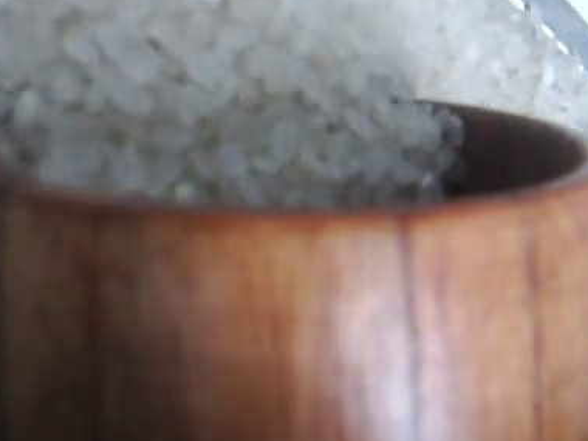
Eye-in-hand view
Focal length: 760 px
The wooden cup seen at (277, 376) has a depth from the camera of 2.4 inches.
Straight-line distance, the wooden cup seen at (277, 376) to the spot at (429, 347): 0.5 inches.
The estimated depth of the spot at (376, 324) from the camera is 2.4 inches.
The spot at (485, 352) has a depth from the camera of 2.6 inches.
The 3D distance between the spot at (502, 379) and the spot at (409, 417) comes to 0.4 inches.
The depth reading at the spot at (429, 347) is 2.5 inches.
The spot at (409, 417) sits 2.5 inches from the camera.
